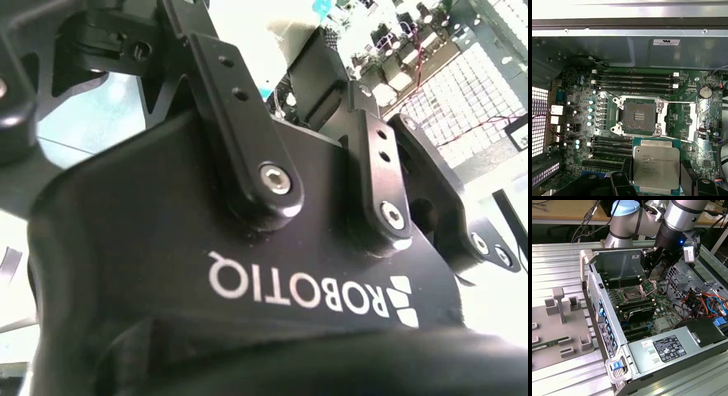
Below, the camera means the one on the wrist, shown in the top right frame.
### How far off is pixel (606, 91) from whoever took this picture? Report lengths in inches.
~11.6 inches.

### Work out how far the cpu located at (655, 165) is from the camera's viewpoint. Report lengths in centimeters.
~14.5 centimeters.

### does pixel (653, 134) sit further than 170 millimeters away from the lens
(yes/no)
Yes.

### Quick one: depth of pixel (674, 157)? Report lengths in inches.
~5.8 inches.

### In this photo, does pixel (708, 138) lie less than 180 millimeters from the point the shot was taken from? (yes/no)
No.

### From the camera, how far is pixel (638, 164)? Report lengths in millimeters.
~148 millimeters.

